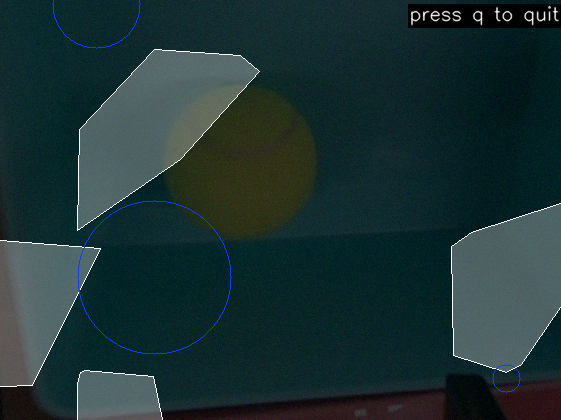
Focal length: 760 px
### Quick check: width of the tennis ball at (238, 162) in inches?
2.5 inches

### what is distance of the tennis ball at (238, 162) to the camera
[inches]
11.5 inches

